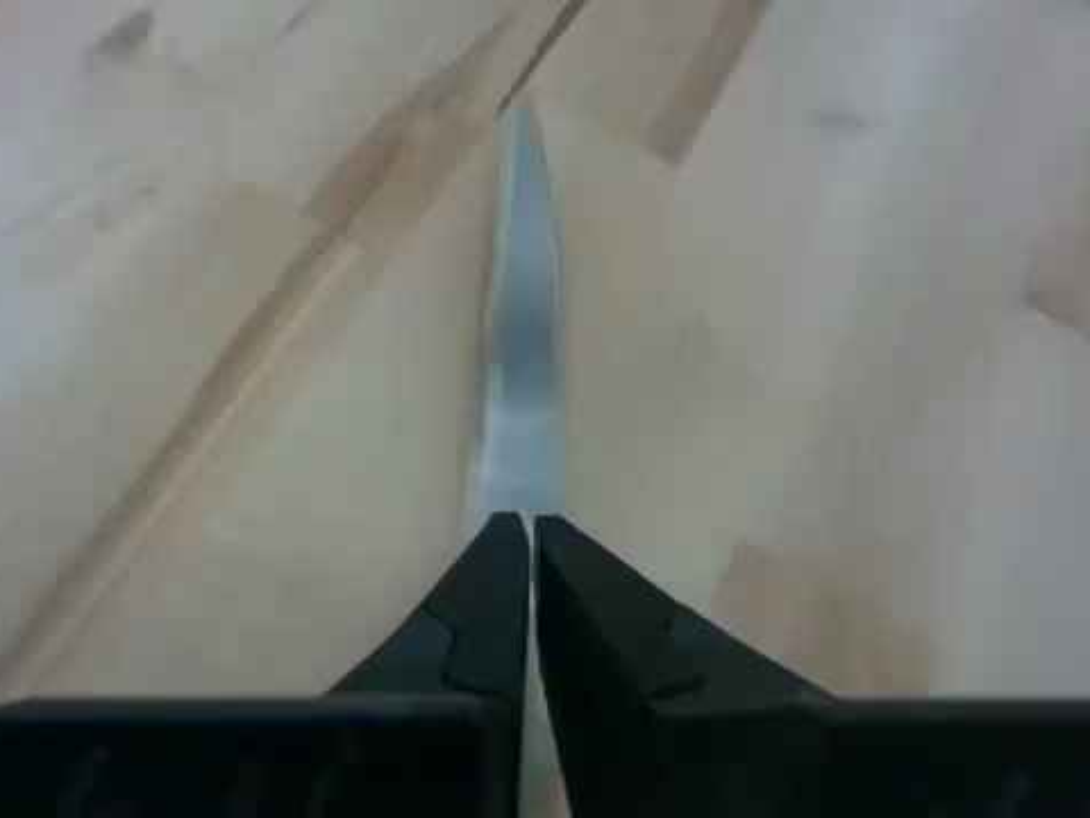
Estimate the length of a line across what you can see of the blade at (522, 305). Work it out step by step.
Physical size ≈ 1.5 cm
Opposite edges: (491, 305), (559, 305)
Size in the image = 559 − 491 = 68 px
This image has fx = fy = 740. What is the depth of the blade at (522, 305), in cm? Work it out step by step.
Distance = focal length × physical size ÷ size in the image = 740 × 1.5 ÷ 68 = 16.3 cm
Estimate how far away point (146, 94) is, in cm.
16.4
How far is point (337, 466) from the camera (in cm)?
13.6
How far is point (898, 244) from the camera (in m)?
0.178
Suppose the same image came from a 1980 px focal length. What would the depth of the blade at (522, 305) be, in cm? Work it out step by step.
Distance = focal length × physical size ÷ size in the image = 1980 × 1.5 ÷ 68 = 43.7 cm
